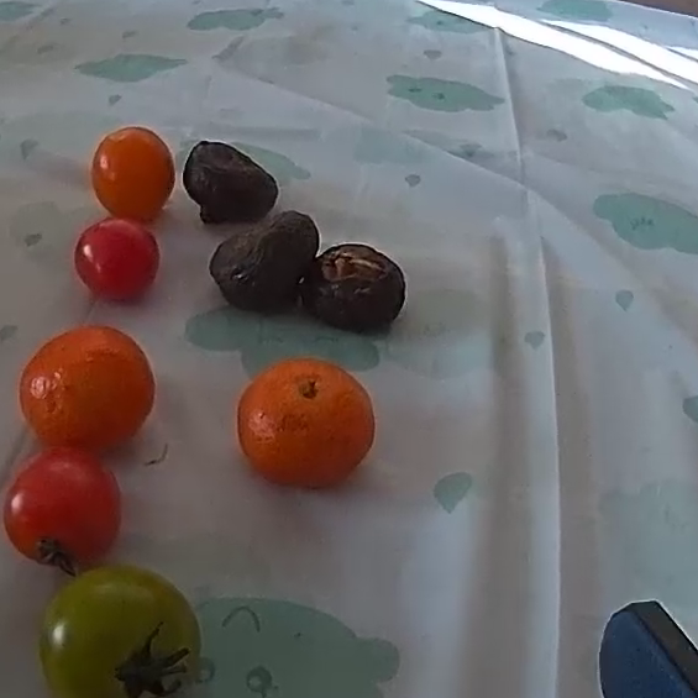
### Quick check: is the dark fruit at x=257, y=267 too wide for fingers that open to 8 cm? (yes/no)
no

### To get the dark fruit at x=257, y=267 over to the glossy red tomato at x=64, y=502, would it have to go right or left in the image?
left

### Check this for me: is the glossy red tomato at x=64, y=502 narrower than 1 cm? (yes/no)
no

### Which vertical direction in the frame gets the dark fruit at x=257, y=267 over to the glossy red tomato at x=64, y=502?
down

